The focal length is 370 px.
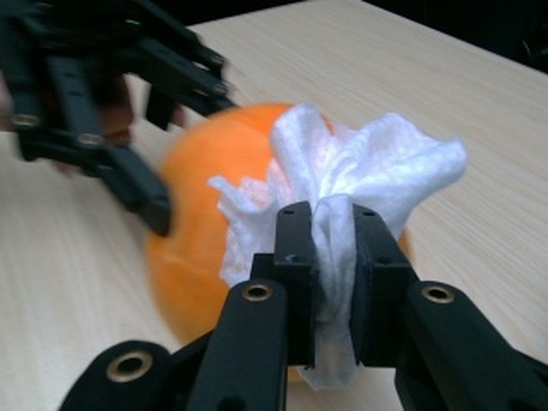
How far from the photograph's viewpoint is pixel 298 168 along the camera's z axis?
0.332 feet

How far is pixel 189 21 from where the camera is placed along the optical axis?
24.36 inches

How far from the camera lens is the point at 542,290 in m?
0.23

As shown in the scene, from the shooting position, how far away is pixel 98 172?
0.15 metres

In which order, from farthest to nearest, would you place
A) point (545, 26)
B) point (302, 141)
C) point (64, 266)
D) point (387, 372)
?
point (545, 26) > point (64, 266) > point (387, 372) > point (302, 141)

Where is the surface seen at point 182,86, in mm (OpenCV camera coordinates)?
(-46, -60, 190)

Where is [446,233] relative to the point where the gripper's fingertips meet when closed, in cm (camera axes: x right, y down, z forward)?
(11.2, 1.4, 15.4)

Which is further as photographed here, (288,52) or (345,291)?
(288,52)

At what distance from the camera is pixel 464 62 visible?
18.53 inches

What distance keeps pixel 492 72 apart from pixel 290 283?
0.50 meters

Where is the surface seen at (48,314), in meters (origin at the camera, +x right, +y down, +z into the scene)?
(-0.133, 0.064, 0.223)

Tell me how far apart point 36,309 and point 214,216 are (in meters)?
0.17

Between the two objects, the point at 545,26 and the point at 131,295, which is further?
the point at 545,26

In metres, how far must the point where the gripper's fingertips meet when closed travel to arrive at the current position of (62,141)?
0.11

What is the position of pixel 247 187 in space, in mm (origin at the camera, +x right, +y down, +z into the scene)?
(-8, -5, 110)

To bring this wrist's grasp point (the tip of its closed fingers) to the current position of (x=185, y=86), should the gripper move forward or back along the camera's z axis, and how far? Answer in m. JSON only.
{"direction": "forward", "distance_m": 0.078}

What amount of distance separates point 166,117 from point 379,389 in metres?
0.19

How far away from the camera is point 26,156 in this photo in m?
0.15

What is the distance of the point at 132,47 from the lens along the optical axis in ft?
0.61

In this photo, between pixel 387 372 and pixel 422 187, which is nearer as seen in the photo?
pixel 422 187

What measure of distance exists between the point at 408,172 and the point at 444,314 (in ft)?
0.16

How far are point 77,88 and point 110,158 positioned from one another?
0.04 m

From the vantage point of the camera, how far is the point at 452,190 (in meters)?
0.30

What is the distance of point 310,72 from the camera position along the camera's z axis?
0.45 meters

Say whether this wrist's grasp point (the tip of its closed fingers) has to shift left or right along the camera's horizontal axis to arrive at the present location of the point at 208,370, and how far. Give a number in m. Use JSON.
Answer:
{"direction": "left", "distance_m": 0.022}

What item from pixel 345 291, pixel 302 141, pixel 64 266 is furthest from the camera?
pixel 64 266

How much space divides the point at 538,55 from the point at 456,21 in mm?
433
